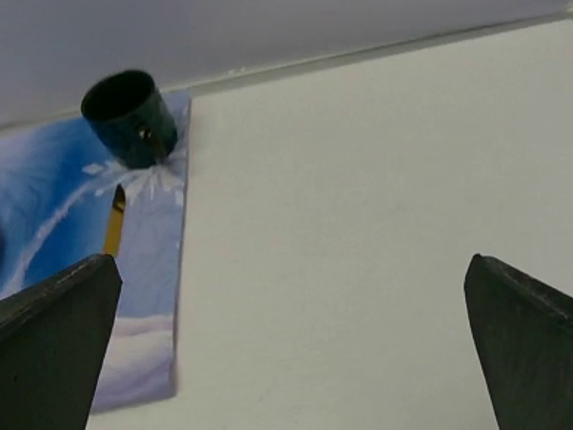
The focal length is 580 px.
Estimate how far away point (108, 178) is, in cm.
69.1
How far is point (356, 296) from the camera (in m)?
0.517
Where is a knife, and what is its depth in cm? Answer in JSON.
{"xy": [117, 213], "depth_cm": 64.9}
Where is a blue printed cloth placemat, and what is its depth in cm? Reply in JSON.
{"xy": [45, 181], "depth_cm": 71.4}
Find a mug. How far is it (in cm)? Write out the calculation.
Location: (110, 110)
Endpoints: (107, 77), (151, 164)
Span in the image = √((151 - 107)² + (164 - 77)²) = 97 px
True span ≈ 11.5 cm
Depth = focal length · true span / span in the image = 580 · 11.5 / 97 = 68.8 cm
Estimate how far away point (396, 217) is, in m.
0.563
